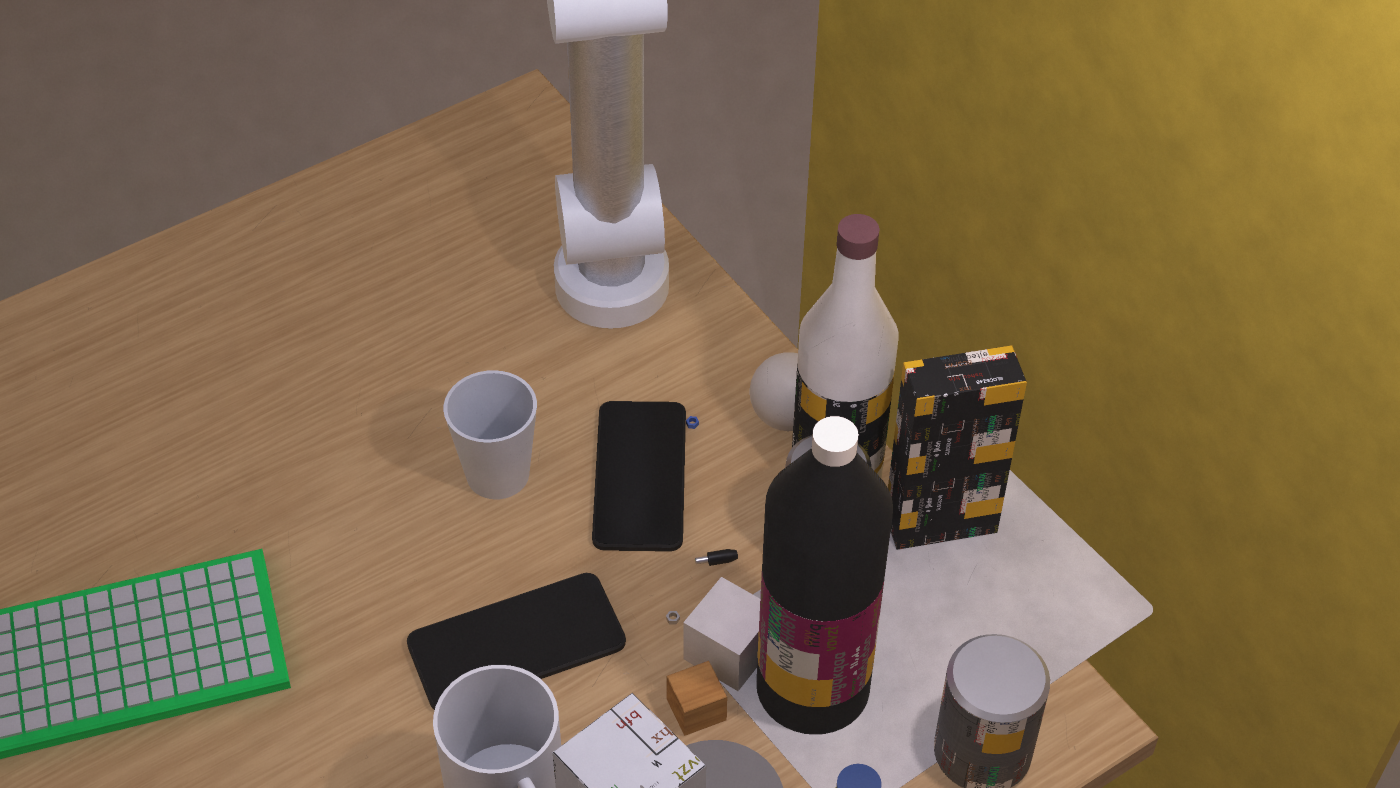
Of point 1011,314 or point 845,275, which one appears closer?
point 845,275

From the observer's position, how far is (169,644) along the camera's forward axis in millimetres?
1623

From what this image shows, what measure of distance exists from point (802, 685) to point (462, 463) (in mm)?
355

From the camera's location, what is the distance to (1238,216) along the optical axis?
1.821m

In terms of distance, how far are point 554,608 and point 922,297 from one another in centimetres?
85.3

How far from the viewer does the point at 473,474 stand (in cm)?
170.6

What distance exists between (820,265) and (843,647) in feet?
3.637

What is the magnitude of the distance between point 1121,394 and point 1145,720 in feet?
1.491

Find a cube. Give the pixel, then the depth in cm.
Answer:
(724,633), 158.7 cm

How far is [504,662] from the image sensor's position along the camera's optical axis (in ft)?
5.318

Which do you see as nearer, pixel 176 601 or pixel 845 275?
pixel 845 275

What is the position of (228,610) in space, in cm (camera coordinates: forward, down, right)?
(164.0, 17.0, -37.0)

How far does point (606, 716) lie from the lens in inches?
53.15

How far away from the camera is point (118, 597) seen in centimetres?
164.7

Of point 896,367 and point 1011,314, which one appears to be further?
point 896,367

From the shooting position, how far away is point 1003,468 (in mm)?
1643

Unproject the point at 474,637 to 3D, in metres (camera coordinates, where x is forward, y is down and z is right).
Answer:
(1.635, 0.190, -0.176)

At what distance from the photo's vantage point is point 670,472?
174.0 centimetres
